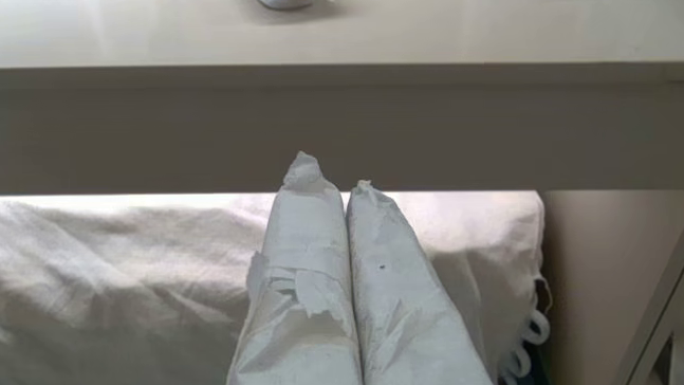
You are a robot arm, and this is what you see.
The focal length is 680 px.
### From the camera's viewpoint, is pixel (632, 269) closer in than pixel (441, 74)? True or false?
false

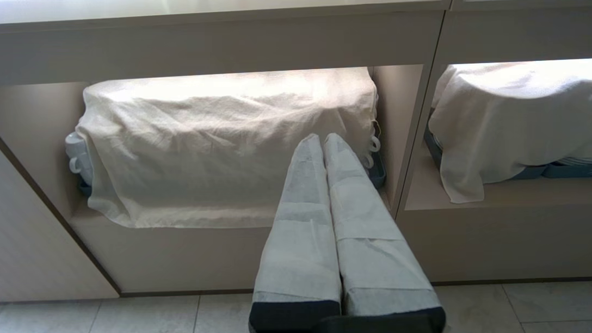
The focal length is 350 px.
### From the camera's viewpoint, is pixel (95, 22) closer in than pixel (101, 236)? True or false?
true

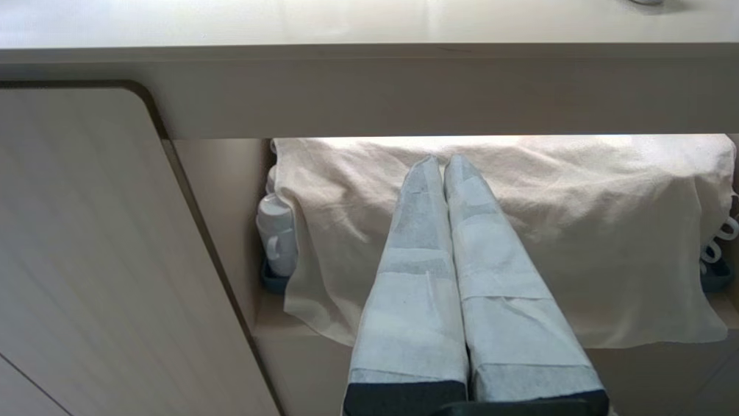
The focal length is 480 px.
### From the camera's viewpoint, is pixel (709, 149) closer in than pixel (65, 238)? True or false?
false

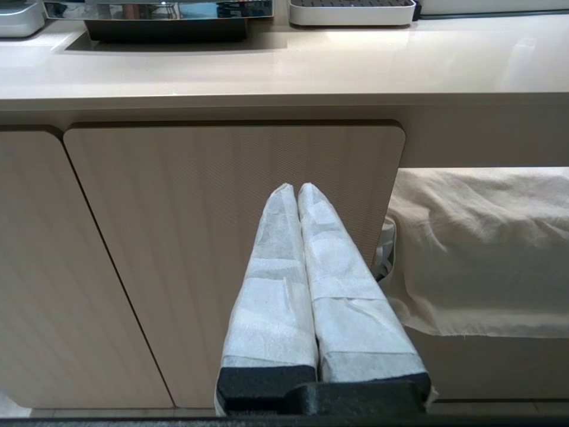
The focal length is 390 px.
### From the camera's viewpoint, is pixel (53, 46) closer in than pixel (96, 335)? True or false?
true

